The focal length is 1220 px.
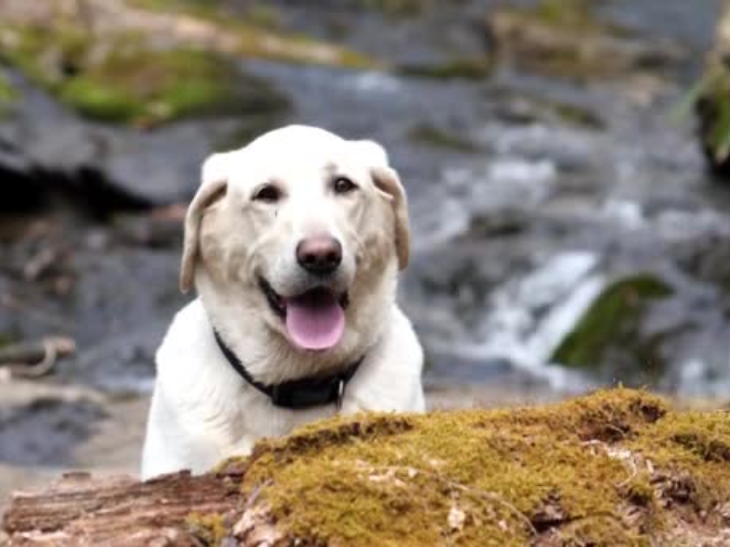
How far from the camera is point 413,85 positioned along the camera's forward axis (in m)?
19.3

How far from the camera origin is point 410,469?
107 inches

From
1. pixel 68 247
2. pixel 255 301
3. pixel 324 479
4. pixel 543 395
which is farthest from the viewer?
pixel 68 247

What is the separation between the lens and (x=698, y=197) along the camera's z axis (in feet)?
44.4

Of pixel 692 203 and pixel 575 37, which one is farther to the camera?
pixel 575 37

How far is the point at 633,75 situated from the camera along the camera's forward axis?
853 inches

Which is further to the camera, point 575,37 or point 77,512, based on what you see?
point 575,37

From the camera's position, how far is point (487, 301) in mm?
11680

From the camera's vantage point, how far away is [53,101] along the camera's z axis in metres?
16.3

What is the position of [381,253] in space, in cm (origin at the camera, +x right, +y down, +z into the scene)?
(6, -7, 402)

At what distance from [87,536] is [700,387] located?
759 centimetres

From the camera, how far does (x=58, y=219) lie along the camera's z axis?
1386 cm

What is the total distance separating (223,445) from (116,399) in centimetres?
599

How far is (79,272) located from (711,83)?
724 cm

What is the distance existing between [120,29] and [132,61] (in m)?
2.56

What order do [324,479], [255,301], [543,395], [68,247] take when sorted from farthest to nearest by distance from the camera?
[68,247]
[543,395]
[255,301]
[324,479]

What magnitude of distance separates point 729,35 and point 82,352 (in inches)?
323

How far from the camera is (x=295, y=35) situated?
23.3m

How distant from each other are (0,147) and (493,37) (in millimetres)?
13047

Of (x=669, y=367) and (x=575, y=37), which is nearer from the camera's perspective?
(x=669, y=367)

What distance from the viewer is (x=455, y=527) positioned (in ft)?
8.64

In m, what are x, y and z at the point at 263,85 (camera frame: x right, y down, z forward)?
(-1.51, -2.79, 18.10)

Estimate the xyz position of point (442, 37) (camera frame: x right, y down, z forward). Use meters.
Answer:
(1.58, -4.82, 24.89)
